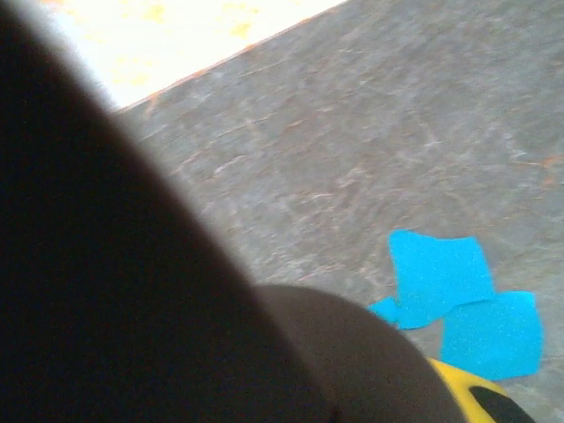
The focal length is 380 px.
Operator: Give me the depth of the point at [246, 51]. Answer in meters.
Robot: about 0.442 meters
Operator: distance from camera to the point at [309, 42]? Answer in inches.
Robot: about 16.0 inches
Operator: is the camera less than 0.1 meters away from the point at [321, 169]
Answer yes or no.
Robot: no
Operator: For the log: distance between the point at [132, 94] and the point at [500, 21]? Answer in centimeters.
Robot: about 41.7 centimeters
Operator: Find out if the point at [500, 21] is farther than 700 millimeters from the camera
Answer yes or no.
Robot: no
